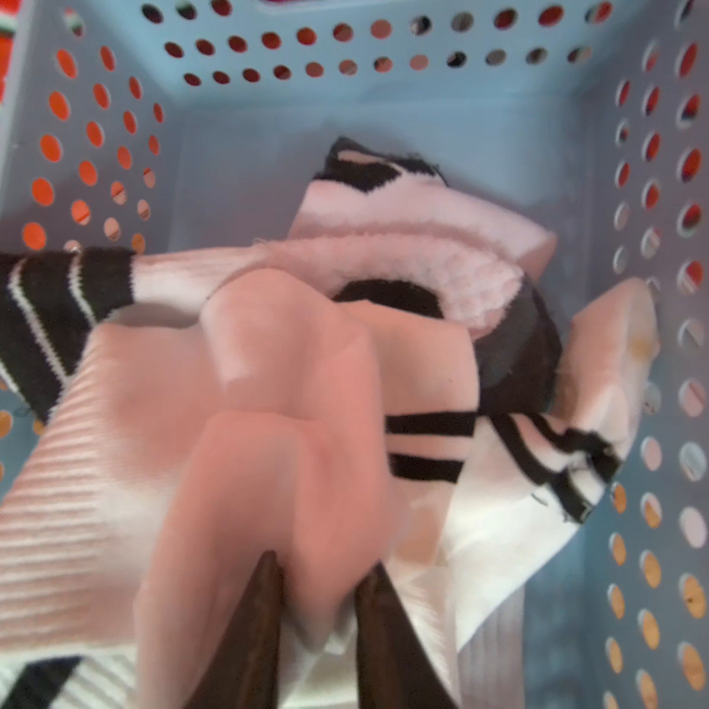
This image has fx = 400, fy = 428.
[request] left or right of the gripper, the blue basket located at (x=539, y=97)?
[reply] right
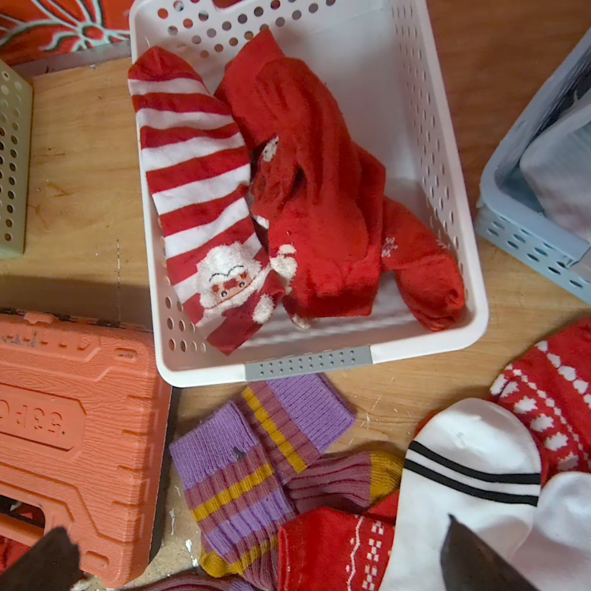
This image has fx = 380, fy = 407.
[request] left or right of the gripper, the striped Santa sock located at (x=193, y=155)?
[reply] left
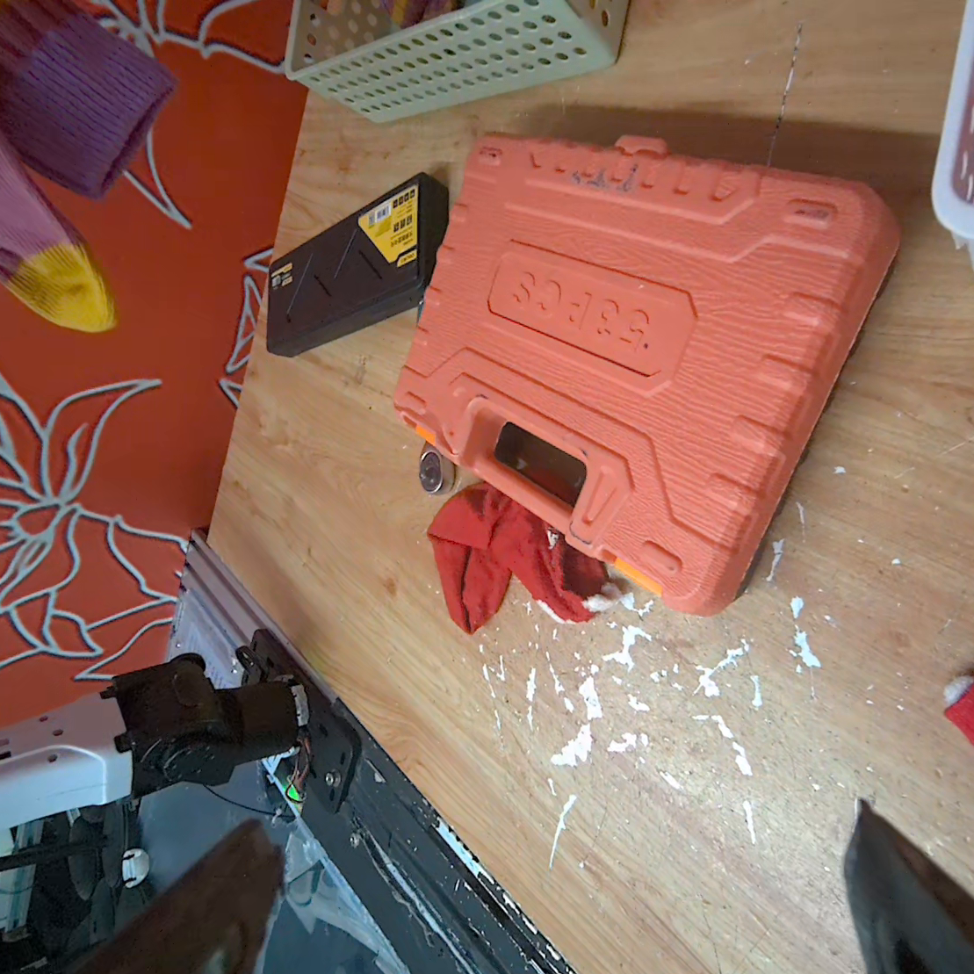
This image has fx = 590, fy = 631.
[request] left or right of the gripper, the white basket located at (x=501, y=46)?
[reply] left
